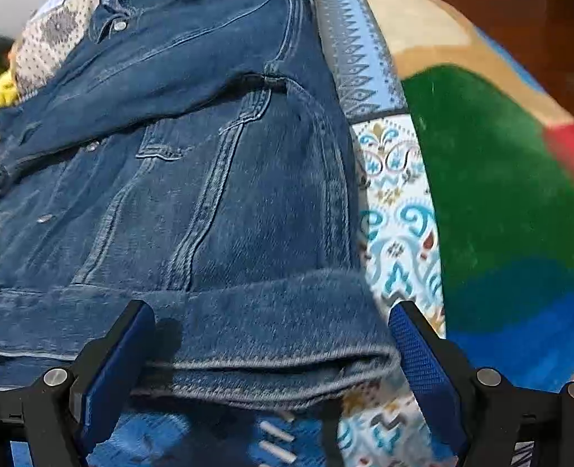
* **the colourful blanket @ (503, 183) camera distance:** 0.16 m
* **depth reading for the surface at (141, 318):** 0.10 m
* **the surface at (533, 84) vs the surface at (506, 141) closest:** the surface at (506, 141)
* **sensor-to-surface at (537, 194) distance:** 0.15 m
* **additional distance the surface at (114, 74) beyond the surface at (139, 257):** 0.16 m
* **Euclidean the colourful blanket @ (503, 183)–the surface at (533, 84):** 0.16 m
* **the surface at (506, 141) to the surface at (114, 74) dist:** 0.37 m
